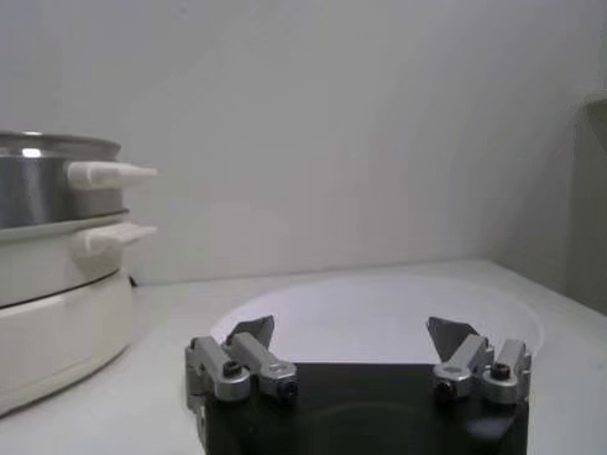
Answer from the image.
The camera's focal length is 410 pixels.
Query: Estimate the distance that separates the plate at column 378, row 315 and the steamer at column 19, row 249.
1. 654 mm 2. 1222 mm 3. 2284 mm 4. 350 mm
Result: 4
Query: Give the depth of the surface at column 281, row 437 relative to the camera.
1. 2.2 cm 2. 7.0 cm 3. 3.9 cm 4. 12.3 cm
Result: 4
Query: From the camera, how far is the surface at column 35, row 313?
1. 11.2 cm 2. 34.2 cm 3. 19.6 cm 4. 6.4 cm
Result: 2
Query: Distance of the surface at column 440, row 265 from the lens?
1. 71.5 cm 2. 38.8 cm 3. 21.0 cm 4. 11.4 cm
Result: 1
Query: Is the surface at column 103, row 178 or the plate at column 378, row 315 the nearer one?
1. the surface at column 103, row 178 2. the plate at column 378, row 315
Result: 1
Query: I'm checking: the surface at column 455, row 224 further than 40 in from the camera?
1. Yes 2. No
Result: 2
